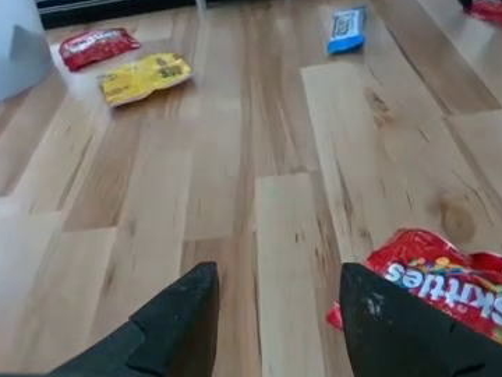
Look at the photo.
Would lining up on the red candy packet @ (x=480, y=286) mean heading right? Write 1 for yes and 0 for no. 1
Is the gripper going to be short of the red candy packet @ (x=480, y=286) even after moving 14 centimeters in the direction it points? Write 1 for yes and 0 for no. 0
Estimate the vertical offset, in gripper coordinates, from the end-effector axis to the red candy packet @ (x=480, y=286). down 4.5 centimeters
